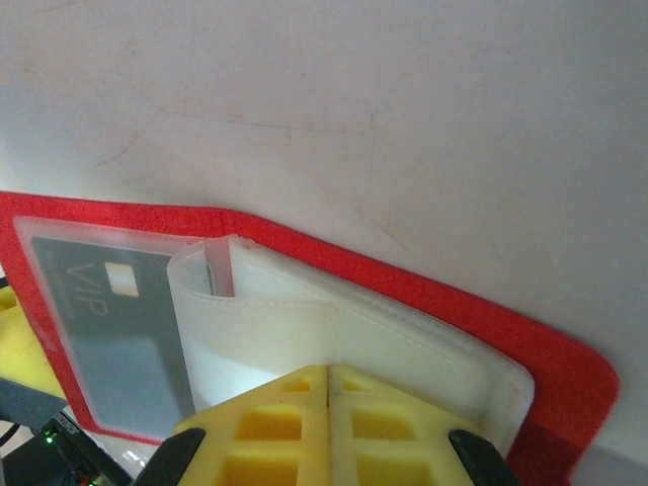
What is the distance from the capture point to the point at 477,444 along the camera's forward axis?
60 millimetres

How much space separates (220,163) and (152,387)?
8.2 centimetres

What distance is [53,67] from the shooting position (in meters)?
0.132

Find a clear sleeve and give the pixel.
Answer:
[304,324]

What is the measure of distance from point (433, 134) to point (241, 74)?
4.5 centimetres

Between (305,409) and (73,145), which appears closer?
(305,409)

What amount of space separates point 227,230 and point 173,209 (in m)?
0.016

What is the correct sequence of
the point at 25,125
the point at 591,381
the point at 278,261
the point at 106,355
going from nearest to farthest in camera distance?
the point at 591,381
the point at 278,261
the point at 106,355
the point at 25,125

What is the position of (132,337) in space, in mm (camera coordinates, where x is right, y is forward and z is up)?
(-60, 125, -30)

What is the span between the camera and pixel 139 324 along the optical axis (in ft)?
0.396

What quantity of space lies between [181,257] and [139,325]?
0.034 metres

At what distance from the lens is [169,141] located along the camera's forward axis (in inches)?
4.37

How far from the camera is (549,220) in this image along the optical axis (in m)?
0.062

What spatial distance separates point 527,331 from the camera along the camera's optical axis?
0.069m

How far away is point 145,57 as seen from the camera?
0.103m

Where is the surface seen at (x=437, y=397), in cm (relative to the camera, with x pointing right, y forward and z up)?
(2.3, 7.8, -3.1)

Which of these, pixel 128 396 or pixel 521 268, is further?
pixel 128 396

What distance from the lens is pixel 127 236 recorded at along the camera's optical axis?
10.8 cm
